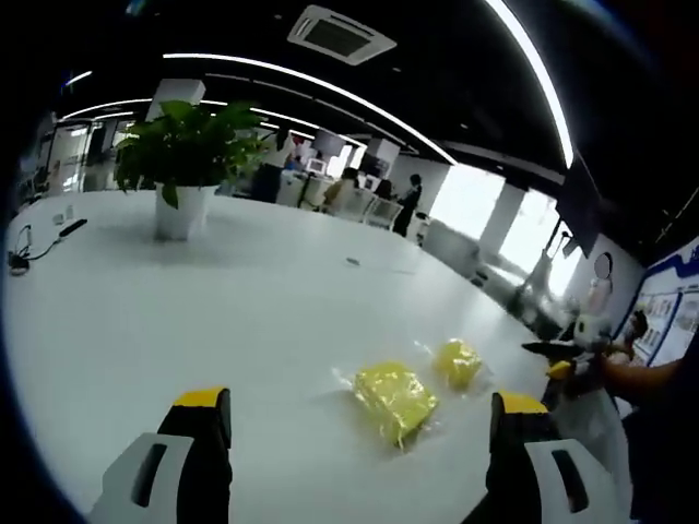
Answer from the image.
whether the point at <494, 271> is farther from the viewer than the point at <344, 451>
(yes/no)
Yes.
Can you tell how far the point at <372, 481> is from the camera (cm)? Roughly is fine. Just the number.
16
For the point at <405, 247> and the point at <516, 341>, which is farther from the camera?
point at <405, 247>
